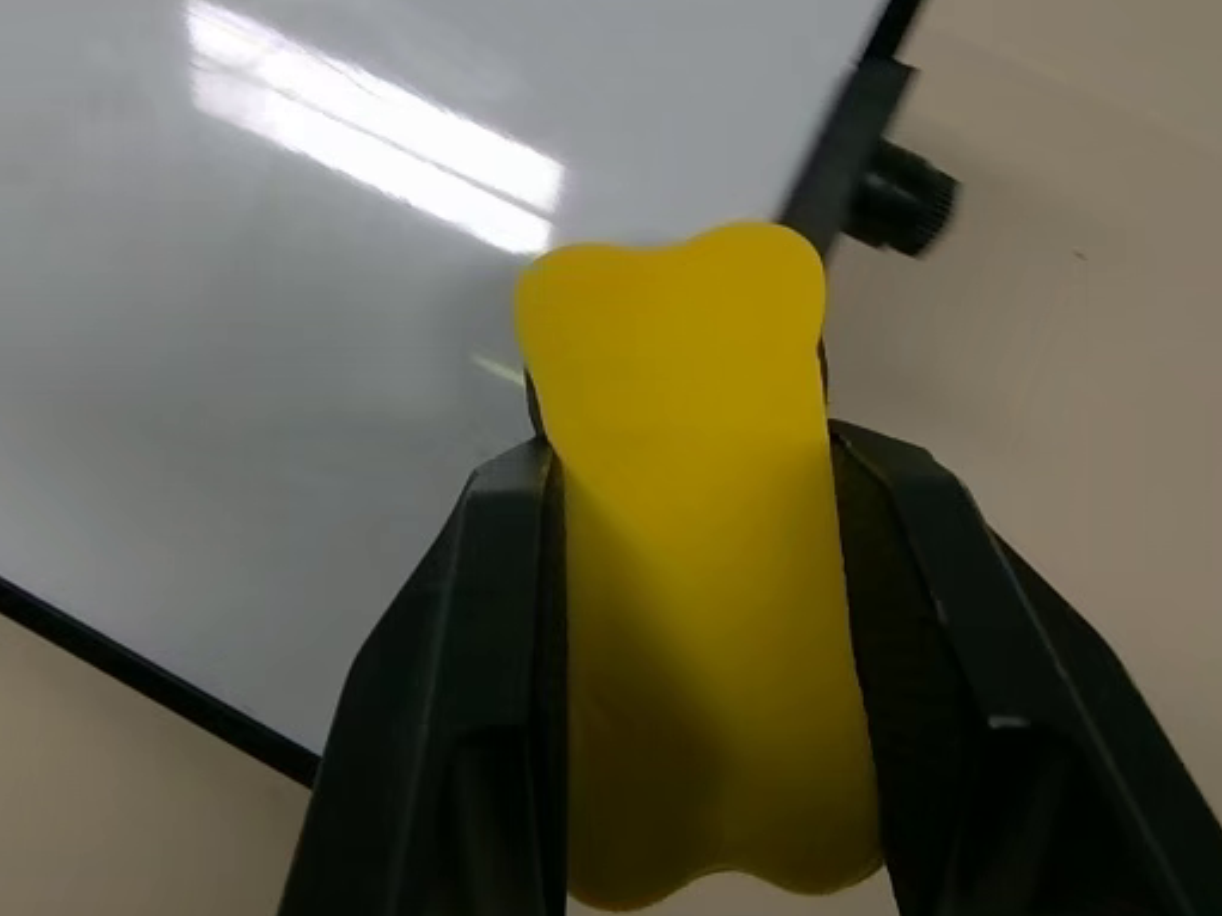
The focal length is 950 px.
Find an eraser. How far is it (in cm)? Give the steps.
Position in the image: (692, 570)
Opposite edges: (666, 248), (726, 872)
Size in the image = √((726 − 666)² + (872 − 248)²) = 627 px
Real size ≈ 5.9 cm
Depth = focal length × real size ÷ size in the image = 950 × 5.9 ÷ 627 = 8.9 cm
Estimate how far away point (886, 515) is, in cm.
7.7
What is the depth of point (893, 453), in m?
0.087
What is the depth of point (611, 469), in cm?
9.1
